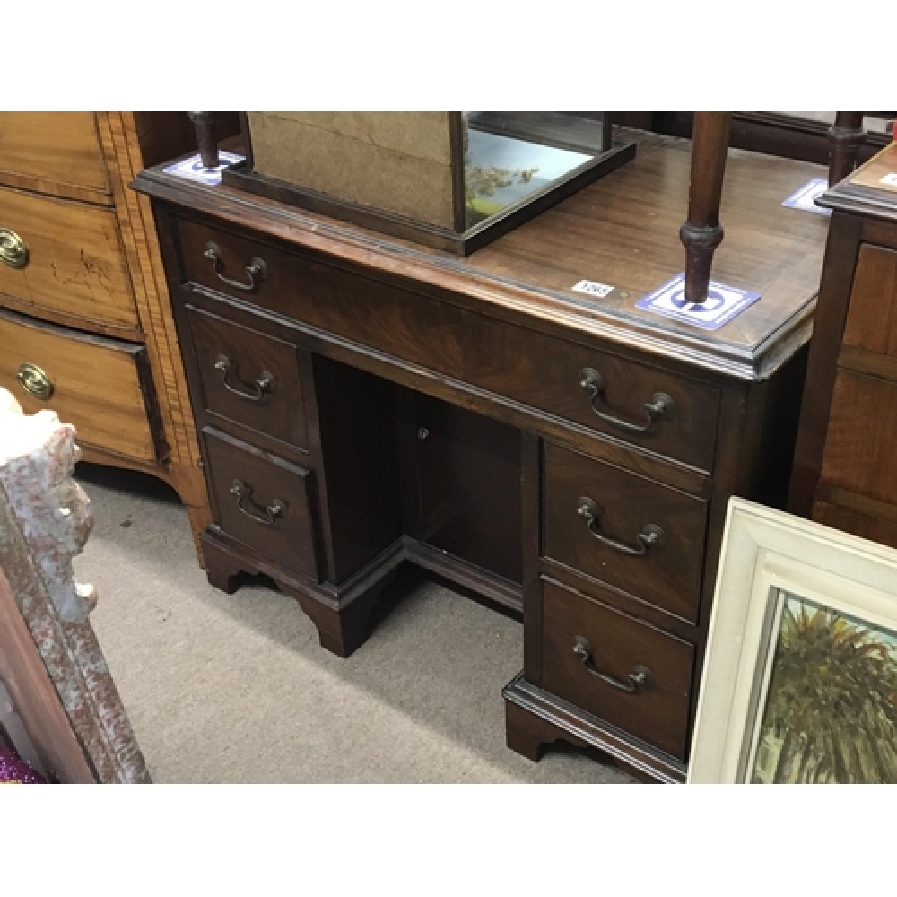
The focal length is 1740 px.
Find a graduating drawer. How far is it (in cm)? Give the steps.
Location: (625, 530)
Edge pixels: (544, 474), (700, 583)
Size in pixels = sqrt((700 - 544)^2 + (583 - 474)^2) = 190 px
Actual size ≈ 26.0 cm
Depth = focal length * actual size / size in pixels = 1740 * 26.0 / 190 = 238.1 cm
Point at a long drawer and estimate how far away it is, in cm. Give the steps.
Location: (463, 343)
Edge pixels: (178, 235), (711, 429)
Size in pixels = sqrt((711 - 178)^2 + (429 - 235)^2) = 567 px
Actual size ≈ 77.4 cm
Depth = focal length * actual size / size in pixels = 1740 * 77.4 / 567 = 237.5 cm
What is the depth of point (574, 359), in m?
2.270
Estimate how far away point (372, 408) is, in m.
2.805
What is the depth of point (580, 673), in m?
2.563
